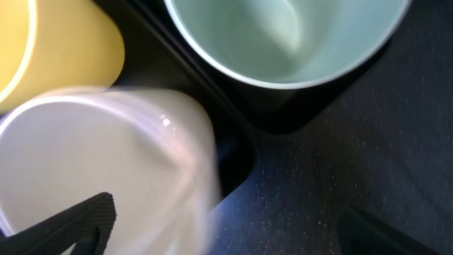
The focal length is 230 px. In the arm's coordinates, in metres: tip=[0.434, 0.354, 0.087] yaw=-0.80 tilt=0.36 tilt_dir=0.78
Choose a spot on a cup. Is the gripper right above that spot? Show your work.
Cup: at (284, 44)
Going straight down, the gripper lands at: (227, 165)
Gap right in the picture ≈ 0.033 m
Gap up in the picture ≈ 0.082 m
Picture right, in the arm's axes = (cos(yaw), sin(yaw)) = (cos(-0.80), sin(-0.80)) = (0.697, -0.717)
Picture up, in the arm's axes = (-sin(yaw), cos(yaw)) = (0.717, 0.697)
Move = gap right × picture right + gap up × picture up = 0.033 × (0.697, -0.717) + 0.082 × (0.717, 0.697) = (0.082, 0.033) m
Goal = tip + move = (0.434, 0.354) + (0.082, 0.033) = (0.516, 0.387) m
Distance to move = √(0.082² + 0.033²) = 0.088 m
Lined up (within 0.02 m)? 0.088 ≥ 0.02, so no
